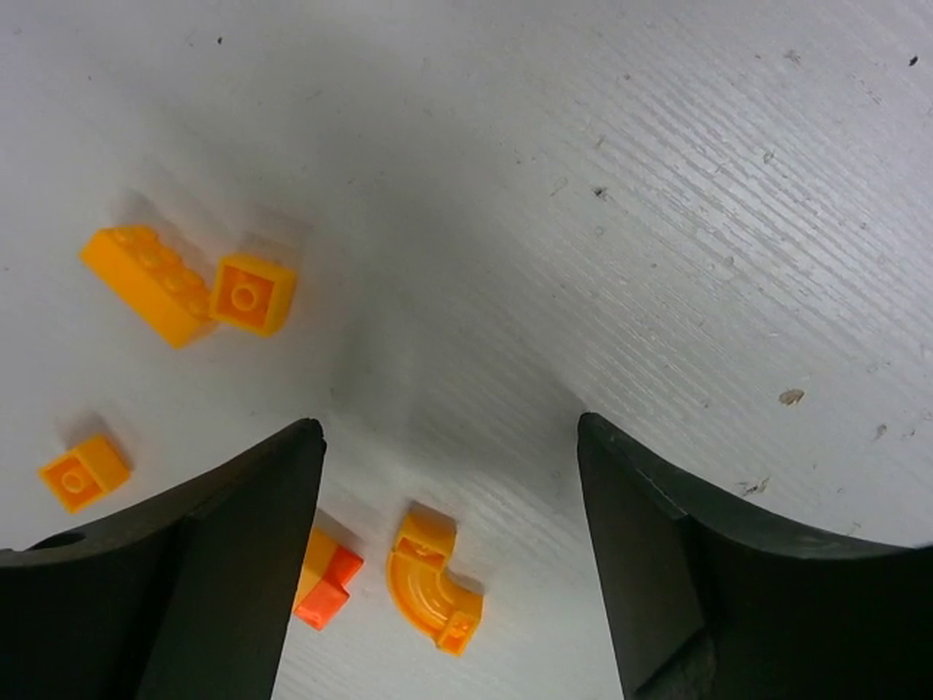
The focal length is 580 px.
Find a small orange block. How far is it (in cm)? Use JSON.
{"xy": [92, 470], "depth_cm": 15.7}
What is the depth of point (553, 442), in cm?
15.2
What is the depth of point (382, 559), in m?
0.168
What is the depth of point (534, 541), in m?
0.161
